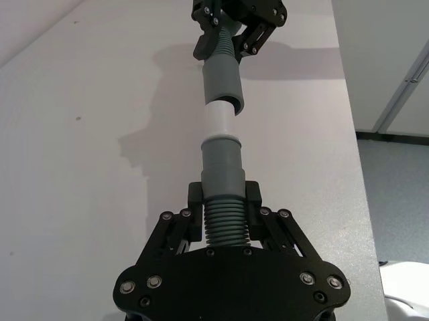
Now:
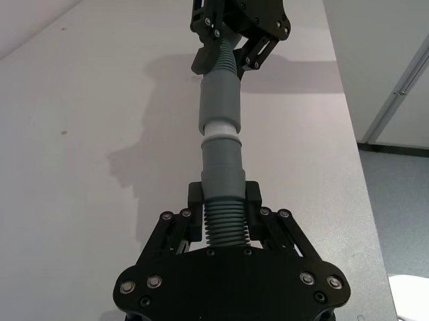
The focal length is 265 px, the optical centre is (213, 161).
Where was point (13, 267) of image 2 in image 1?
[37, 235]
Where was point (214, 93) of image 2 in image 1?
[213, 76]
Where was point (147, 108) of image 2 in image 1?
[154, 95]
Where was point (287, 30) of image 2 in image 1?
[283, 17]
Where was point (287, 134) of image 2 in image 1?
[287, 118]
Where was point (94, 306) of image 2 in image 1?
[108, 268]
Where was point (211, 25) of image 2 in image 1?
[210, 14]
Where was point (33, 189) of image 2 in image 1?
[53, 169]
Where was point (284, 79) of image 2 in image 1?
[286, 66]
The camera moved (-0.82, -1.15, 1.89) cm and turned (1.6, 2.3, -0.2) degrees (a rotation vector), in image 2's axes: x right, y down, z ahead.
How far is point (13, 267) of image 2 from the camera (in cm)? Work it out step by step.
In image 1: (37, 235)
Lens distortion: small
Without the rotation = (37, 235) rotated by (-1.6, -2.3, 0.2) degrees = (19, 245)
Shift in y = 245 - 267 = -22 px
Pixels from centre = 245 - 161 = 84 px
Depth = (focal length · move down - pixels from centre · move ahead) / shift = (265 · (-1.15) - 84 · 1.89) / (-22) = (-304.75 - 158.76) / (-22) = -463.51 / (-22) = 21.1 cm
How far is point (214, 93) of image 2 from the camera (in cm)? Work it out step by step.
In image 1: (213, 76)
Lens distortion: small
Without the rotation = (213, 76) rotated by (-1.6, -2.3, 0.2) degrees = (203, 84)
Shift in x = 203 - 214 = -11 px
Pixels from centre = 203 - 213 = -10 px
Depth = (focal length · move right - pixels from centre · move ahead) / shift = (265 · (-0.82) - (-10) · 1.89) / (-11) = (-217.3 - (-18.9)) / (-11) = -198.4 / (-11) = 18.0 cm
